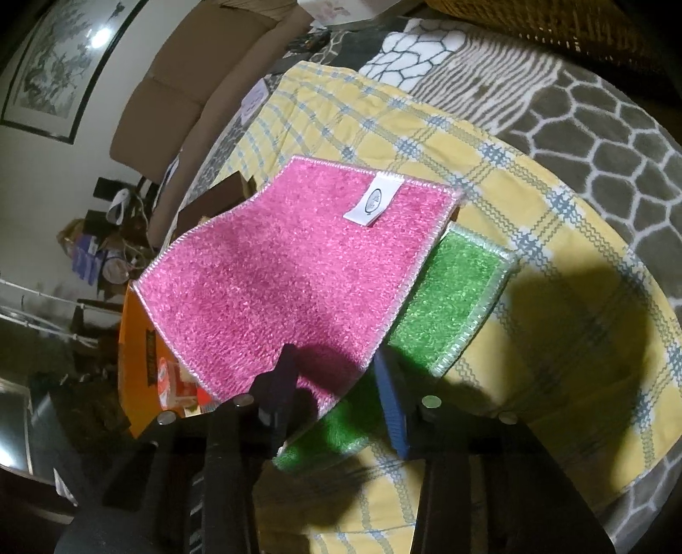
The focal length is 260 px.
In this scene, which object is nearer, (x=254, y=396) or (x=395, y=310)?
(x=254, y=396)

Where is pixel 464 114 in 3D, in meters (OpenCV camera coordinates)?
(0.081, -0.105, 0.124)

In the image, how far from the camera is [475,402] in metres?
0.095

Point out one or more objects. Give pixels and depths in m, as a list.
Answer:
- green cloth (452, 298): 0.108 m

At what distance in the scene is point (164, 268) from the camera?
0.509ft

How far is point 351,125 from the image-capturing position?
0.188 meters

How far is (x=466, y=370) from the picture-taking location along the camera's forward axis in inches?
4.01

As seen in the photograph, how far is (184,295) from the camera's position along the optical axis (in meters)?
0.148

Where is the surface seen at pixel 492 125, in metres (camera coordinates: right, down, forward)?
(0.091, -0.091, 0.111)

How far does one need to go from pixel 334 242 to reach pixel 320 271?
0.064 feet

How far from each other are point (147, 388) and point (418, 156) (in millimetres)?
400

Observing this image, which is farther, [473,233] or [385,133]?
[385,133]

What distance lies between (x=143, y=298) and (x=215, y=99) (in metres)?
1.195

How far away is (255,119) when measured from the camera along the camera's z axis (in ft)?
1.161

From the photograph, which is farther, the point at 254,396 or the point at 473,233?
the point at 473,233

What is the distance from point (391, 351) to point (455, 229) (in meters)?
0.065

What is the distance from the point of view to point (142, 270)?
124.3 centimetres

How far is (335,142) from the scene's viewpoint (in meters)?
0.197
